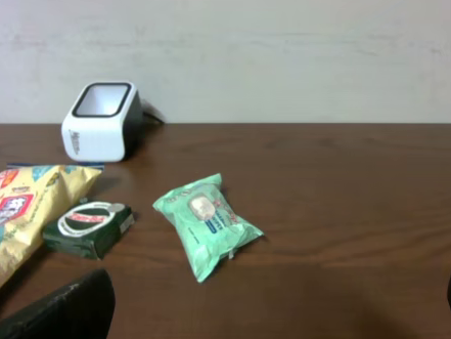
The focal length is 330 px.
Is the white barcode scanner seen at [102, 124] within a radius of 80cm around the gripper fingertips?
yes
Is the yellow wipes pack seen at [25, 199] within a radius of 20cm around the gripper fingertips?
no
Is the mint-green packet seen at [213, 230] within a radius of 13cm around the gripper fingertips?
no
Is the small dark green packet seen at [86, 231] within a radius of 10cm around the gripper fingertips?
no
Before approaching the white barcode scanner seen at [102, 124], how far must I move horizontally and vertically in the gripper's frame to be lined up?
left: 24.0cm, down: 5.7cm
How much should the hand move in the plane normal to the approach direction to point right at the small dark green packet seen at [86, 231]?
left: 18.2cm, down: 11.3cm
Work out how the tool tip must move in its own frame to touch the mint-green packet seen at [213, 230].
left: 5.8cm, down: 10.8cm, forward: 19.1cm
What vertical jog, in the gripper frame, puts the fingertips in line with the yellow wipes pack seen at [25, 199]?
down: 9.9cm
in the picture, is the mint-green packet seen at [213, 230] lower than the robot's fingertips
no
